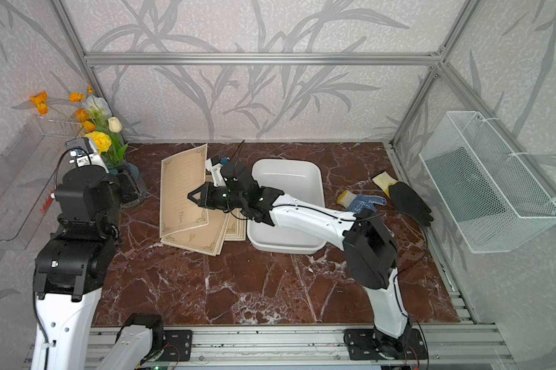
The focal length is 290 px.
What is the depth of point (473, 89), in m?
0.858
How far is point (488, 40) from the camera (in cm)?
80.1
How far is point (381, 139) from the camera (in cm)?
125.7
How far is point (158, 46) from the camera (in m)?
0.949
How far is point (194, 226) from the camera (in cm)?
76.9
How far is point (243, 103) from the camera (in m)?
1.133
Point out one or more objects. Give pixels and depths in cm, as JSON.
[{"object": "black yellow work glove", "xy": [414, 210], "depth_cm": 100.6}, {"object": "aluminium cage frame", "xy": [437, 61], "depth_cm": 95.7}]
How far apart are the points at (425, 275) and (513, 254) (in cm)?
22.6
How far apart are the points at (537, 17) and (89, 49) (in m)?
1.233
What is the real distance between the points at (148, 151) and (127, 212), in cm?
30.1
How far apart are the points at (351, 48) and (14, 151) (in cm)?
102.3
